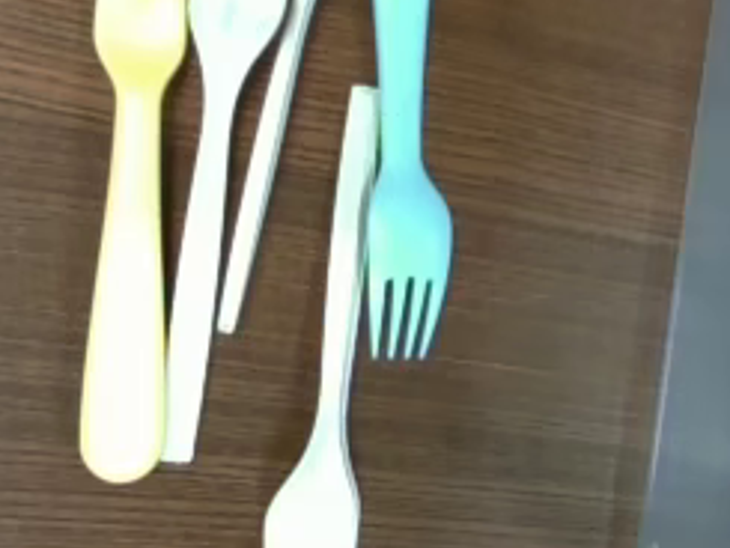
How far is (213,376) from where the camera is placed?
0.872 feet

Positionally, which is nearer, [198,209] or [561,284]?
[198,209]

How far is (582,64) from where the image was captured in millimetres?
310

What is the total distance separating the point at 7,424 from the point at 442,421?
0.121 m

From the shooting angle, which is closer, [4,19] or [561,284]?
[4,19]

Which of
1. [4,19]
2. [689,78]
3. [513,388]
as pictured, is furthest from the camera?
[689,78]

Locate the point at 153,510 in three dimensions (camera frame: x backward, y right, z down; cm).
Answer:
(-25.8, -5.7, 6.3)

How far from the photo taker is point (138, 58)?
0.259 meters

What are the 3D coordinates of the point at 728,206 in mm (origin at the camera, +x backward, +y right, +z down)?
(-315, 115, -22)

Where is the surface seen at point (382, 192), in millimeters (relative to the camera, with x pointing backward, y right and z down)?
(-277, 5, -24)

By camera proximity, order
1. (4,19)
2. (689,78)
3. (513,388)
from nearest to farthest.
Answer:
(4,19)
(513,388)
(689,78)

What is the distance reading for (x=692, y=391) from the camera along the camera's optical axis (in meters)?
0.311

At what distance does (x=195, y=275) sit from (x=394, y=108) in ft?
0.253

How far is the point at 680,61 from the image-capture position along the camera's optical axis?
1.057 feet

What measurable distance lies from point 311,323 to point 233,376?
0.027 meters

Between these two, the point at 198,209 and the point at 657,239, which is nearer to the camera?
the point at 198,209

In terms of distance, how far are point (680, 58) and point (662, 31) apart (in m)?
0.011

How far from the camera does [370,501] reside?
27.8 centimetres

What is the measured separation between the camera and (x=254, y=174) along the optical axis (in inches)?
10.65

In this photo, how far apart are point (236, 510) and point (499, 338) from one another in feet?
0.302

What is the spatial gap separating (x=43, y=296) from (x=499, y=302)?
0.132 meters

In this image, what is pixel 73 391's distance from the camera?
0.254 meters

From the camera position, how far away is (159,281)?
25.7cm
